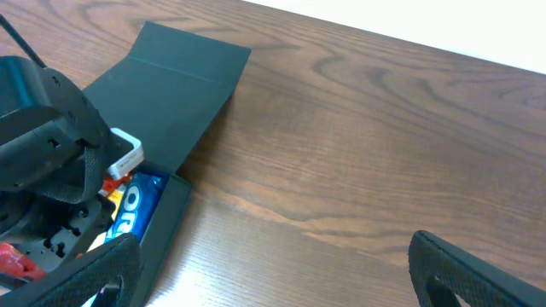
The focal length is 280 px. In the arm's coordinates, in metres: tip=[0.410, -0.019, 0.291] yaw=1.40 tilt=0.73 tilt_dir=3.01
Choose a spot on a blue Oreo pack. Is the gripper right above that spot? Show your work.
Blue Oreo pack: pixel (147, 186)
Where the gripper would land: (279, 242)
Gap right in the picture ≈ -0.158 m
Gap up in the picture ≈ 0.064 m
Picture right, in the arm's axes = (cos(yaw), sin(yaw)) = (cos(1.40), sin(1.40)) = (0.170, 0.985)
Picture up, in the arm's axes = (-sin(yaw), cos(yaw)) = (-0.985, 0.170)
Move = gap right × picture right + gap up × picture up = -0.158 × (0.170, 0.985) + 0.064 × (-0.985, 0.170) = (-0.090, -0.145) m
Goal = tip + move = (0.410, -0.019) + (-0.090, -0.145) = (0.320, -0.164) m
Length of the move = √((-0.090)² + (-0.145)²) = 0.171 m
Lined up (within 0.02 m)? 0.171 ≥ 0.02, so no
